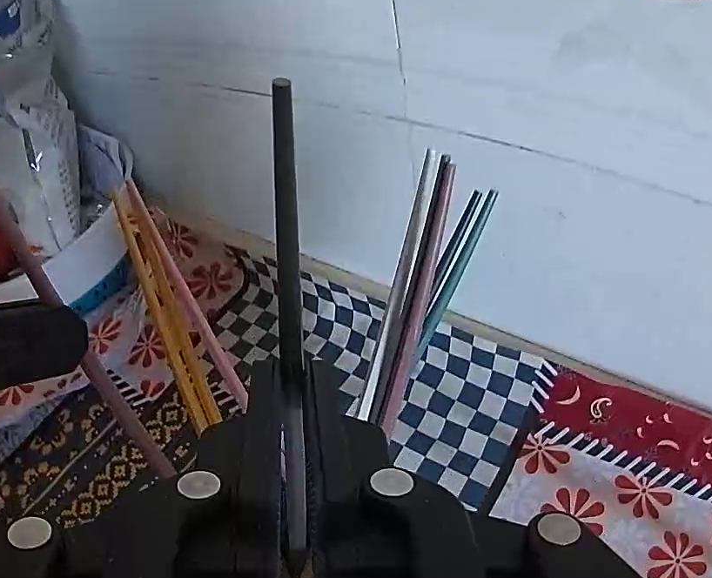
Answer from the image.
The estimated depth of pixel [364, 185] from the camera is 11.7 in.
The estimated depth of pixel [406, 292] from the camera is 7.0 in.
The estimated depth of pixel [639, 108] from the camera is 7.0 in.
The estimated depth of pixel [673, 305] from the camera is 9.1 in.
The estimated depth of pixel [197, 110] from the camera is 13.0 in.
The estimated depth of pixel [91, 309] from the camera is 15.1 in.
